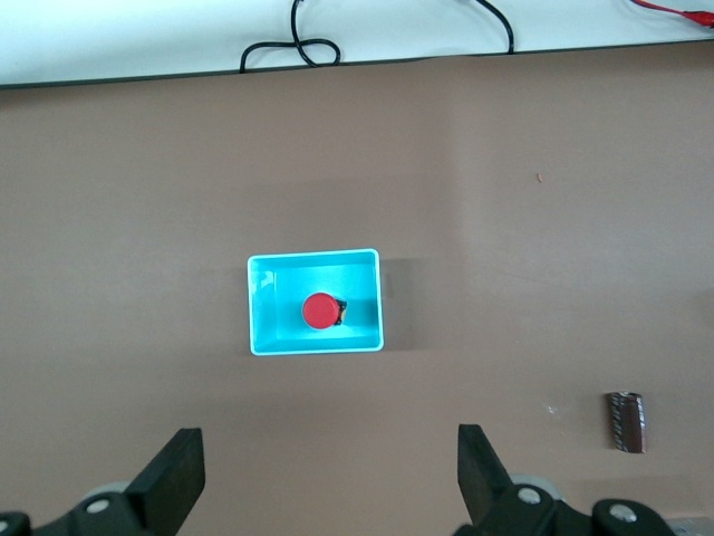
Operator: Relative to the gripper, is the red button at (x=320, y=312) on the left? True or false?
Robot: true
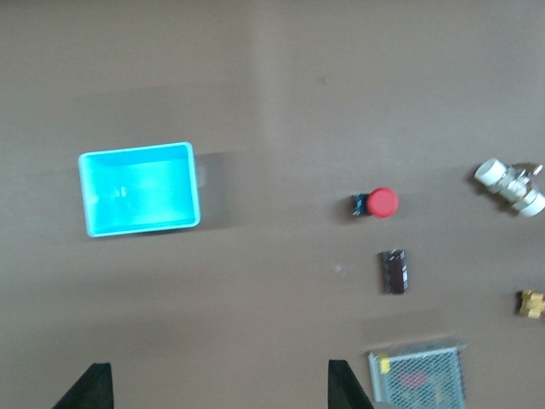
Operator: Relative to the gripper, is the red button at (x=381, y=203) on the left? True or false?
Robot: false
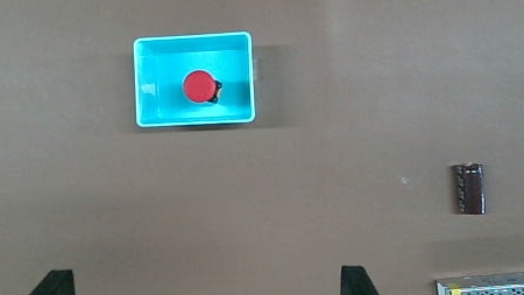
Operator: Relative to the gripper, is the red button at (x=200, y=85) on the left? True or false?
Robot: true
